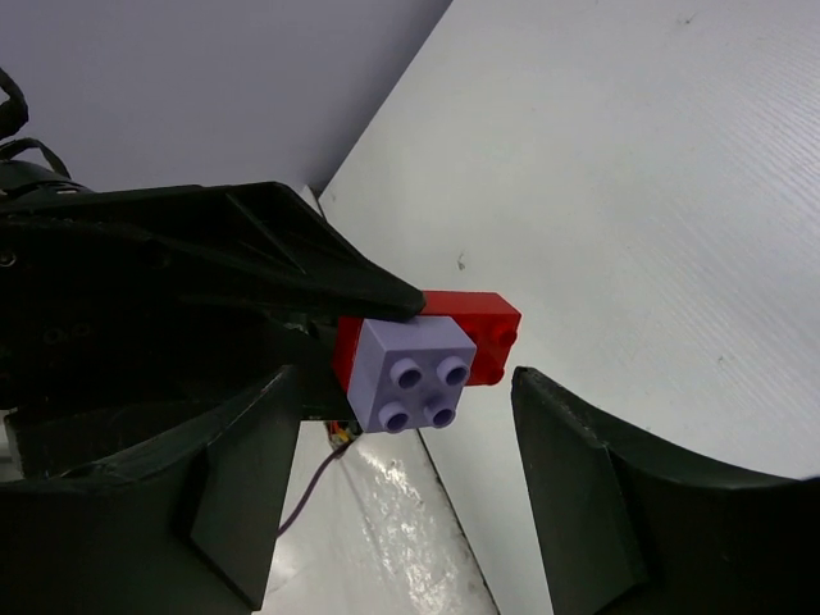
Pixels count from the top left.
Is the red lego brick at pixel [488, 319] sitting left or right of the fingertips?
right
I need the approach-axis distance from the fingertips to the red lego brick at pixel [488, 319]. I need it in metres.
0.032 metres
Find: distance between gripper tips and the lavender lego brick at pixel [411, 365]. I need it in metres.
0.006 metres
